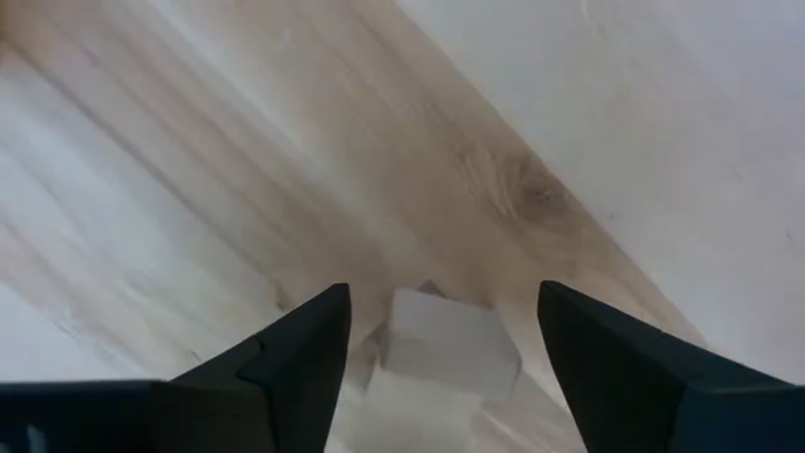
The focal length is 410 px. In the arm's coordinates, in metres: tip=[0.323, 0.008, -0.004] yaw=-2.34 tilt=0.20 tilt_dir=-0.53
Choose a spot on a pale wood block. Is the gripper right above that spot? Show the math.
Pale wood block: pixel (448, 355)
Going straight down, the gripper lands at: (443, 297)
Gap right in the picture ~ 0.002 m
Gap up in the picture ~ -0.015 m
Picture right, in the arm's axes = (cos(yaw), sin(yaw)) = (cos(-2.34), sin(-2.34)) = (-0.696, -0.718)
Picture up, in the arm's axes = (-sin(yaw), cos(yaw)) = (0.718, -0.696)
Move = gap right * picture right + gap up * picture up = 0.002 * (-0.696, -0.718) + (-0.015) * (0.718, -0.696) = (-0.012, 0.009) m
Goal = tip + move = (0.323, 0.008) + (-0.012, 0.009) = (0.311, 0.017) m
Distance to move = sqrt((-0.012)**2 + 0.009**2) = 0.015 m
Lined up (within 0.02 m)? 0.015 < 0.02, so yes
